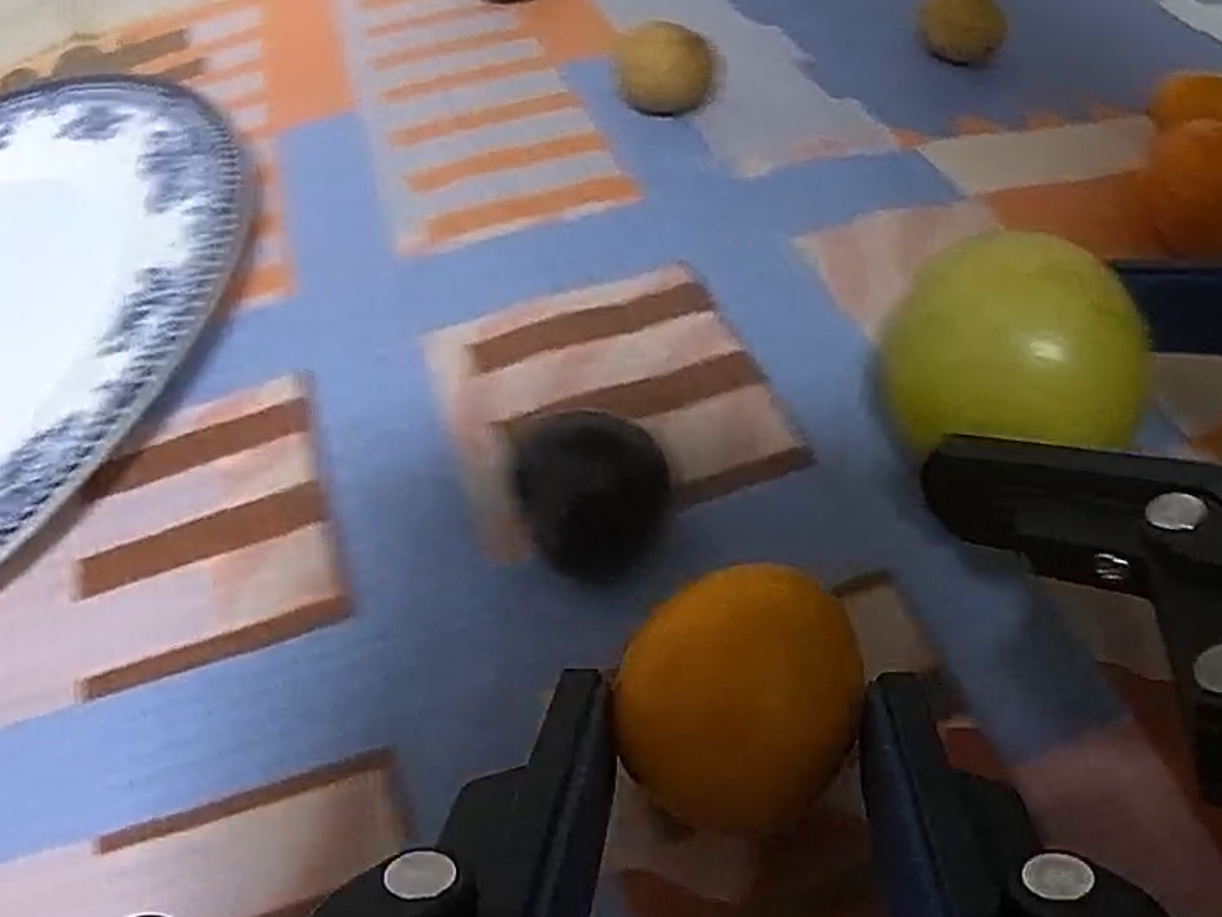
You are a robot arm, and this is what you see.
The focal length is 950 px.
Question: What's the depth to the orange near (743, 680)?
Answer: 11.1 centimeters

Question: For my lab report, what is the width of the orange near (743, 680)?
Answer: 3.0 centimeters

